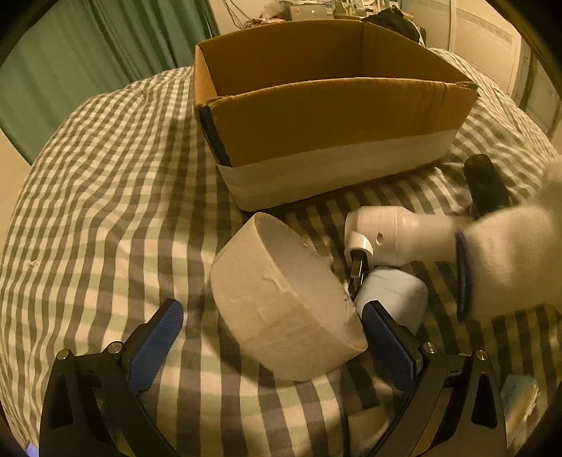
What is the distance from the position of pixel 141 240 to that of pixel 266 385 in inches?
3.93

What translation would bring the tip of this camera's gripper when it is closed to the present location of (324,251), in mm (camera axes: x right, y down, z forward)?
(38, -27, 21)

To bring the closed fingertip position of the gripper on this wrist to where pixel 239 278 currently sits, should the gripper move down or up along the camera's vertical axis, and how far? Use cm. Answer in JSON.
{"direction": "up", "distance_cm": 2.2}

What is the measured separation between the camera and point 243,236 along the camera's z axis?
0.269 feet

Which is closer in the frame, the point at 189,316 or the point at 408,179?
the point at 189,316

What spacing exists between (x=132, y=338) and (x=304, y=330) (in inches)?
2.61

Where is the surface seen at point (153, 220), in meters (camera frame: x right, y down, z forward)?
(-0.074, -0.013, 0.121)

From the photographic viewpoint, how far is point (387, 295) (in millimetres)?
117

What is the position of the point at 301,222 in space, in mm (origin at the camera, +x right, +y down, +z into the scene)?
(23, -15, 168)

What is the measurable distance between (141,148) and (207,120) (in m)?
0.164

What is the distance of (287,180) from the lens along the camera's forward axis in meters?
0.133

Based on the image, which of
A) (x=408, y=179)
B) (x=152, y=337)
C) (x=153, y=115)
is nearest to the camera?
(x=152, y=337)

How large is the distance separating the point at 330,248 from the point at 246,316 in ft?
0.326

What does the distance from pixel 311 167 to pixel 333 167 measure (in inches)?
0.64

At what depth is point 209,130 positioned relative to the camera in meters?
0.090

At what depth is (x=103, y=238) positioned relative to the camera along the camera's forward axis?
0.331 feet

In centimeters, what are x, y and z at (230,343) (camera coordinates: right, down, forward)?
(-1.9, 4.7, 9.1)

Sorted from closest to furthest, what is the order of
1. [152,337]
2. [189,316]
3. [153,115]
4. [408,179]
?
[152,337] < [189,316] < [408,179] < [153,115]

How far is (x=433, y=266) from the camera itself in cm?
12.5

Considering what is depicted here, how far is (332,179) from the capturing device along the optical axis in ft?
0.467

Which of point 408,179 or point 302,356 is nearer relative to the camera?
point 302,356

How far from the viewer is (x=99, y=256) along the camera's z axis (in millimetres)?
93

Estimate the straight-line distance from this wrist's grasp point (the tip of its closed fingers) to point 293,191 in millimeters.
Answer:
72

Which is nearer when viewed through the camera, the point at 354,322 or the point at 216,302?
the point at 216,302

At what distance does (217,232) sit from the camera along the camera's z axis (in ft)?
0.455

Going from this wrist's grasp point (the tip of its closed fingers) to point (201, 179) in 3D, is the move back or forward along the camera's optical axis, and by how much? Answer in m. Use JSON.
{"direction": "forward", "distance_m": 0.043}

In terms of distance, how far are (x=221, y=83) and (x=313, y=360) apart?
0.279m
